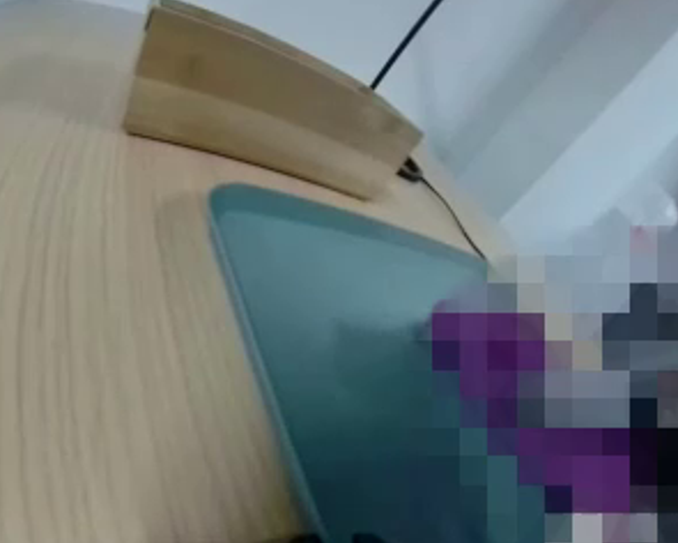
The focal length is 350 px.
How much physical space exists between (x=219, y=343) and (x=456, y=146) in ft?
3.98

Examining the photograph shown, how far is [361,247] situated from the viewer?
24.7cm

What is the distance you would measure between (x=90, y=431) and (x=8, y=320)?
0.162ft

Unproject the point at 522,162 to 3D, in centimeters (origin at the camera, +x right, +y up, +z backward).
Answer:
(58.2, 37.0, -108.9)

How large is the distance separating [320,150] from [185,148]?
0.340ft

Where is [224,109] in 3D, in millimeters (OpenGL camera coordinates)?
(-74, 113, -230)

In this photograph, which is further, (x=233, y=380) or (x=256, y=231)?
(x=256, y=231)

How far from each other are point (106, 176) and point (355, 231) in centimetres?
16.1

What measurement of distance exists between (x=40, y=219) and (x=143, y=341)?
0.256ft

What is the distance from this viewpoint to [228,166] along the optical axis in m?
0.25

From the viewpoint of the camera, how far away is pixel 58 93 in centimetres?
21.1

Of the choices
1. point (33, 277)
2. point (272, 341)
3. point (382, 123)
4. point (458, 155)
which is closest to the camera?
point (33, 277)

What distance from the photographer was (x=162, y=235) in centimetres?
15.7

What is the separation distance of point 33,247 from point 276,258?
0.12 metres

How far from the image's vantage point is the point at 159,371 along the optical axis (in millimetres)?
105

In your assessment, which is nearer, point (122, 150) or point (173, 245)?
point (173, 245)

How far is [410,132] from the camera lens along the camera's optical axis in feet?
1.00

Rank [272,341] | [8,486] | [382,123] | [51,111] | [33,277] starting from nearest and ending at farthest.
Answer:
1. [8,486]
2. [33,277]
3. [272,341]
4. [51,111]
5. [382,123]

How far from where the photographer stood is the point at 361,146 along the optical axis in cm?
29.6

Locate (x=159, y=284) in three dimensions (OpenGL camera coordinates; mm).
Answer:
(-74, -3, -134)

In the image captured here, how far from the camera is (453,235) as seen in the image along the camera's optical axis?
1.412ft

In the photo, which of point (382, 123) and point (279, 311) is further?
point (382, 123)

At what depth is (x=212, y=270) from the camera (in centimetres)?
15.8
